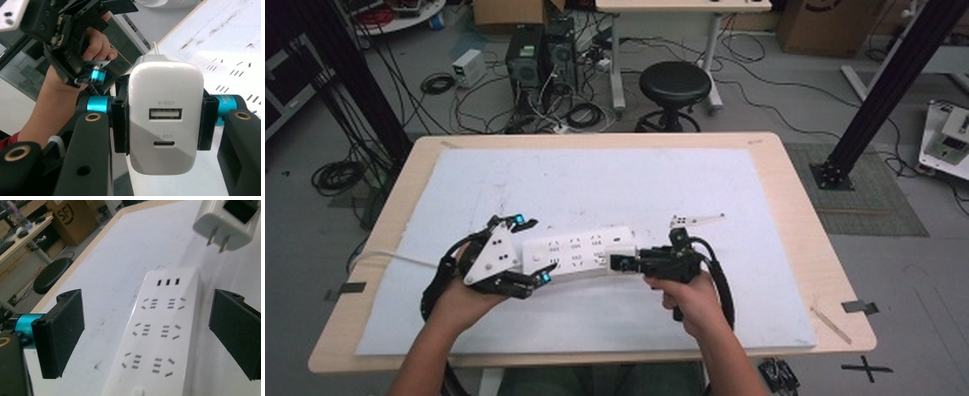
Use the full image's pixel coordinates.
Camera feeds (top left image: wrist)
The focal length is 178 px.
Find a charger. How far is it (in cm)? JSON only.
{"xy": [165, 118], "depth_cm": 7.9}
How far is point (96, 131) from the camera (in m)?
0.064
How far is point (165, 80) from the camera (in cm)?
7.3
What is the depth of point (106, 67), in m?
0.194
